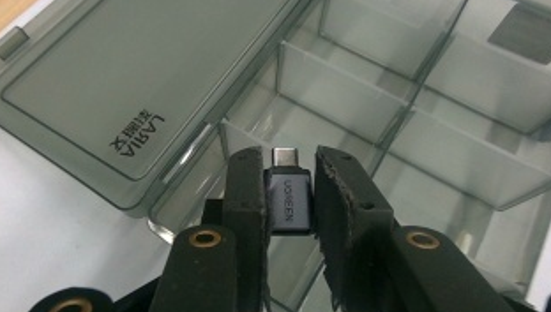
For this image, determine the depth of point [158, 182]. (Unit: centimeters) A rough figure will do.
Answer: around 15 centimeters
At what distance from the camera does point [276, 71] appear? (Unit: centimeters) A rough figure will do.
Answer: around 19 centimeters
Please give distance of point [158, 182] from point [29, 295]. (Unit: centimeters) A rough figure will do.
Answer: around 8 centimeters
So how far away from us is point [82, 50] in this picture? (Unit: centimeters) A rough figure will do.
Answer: around 21 centimeters
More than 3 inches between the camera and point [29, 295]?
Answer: yes
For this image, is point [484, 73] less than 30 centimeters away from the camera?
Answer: yes
